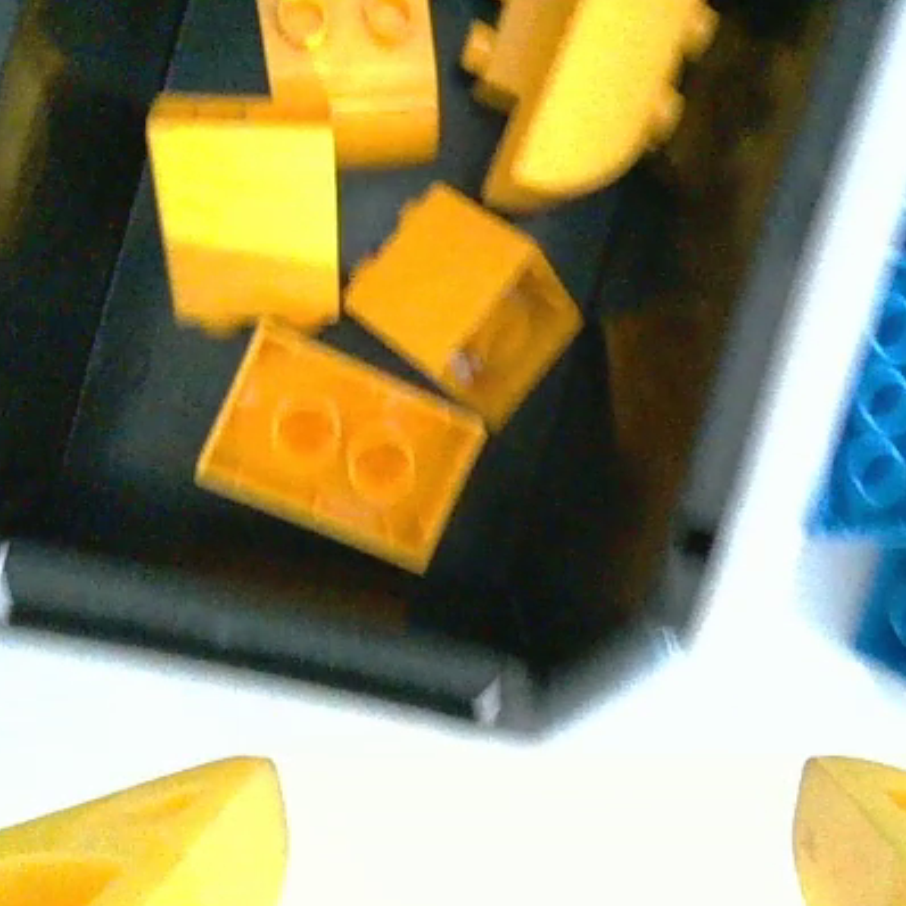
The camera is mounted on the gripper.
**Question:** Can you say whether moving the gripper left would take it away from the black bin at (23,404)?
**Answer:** Nope

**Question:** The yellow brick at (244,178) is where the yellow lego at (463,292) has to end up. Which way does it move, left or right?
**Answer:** Left

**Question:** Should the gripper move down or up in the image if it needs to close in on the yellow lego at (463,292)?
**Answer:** Up

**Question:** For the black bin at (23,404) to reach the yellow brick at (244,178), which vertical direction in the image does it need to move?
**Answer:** Up

